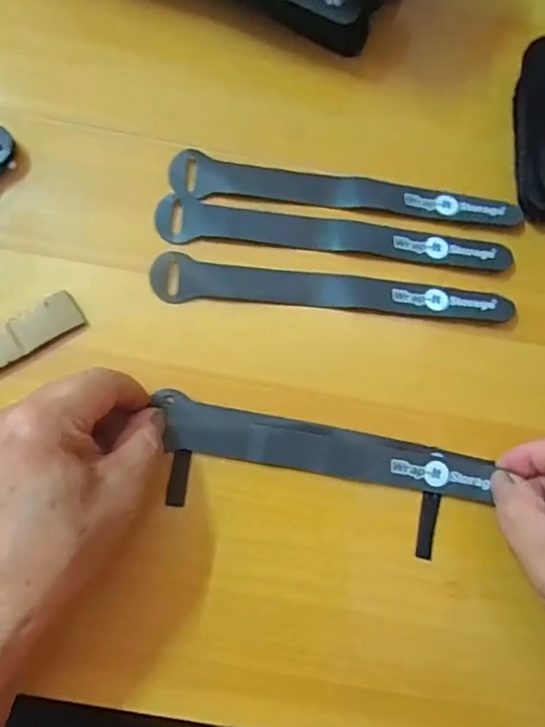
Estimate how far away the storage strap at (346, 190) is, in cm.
31.5
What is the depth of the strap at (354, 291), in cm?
30.7
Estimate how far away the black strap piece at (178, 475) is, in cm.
29.0
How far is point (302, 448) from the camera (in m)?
0.291
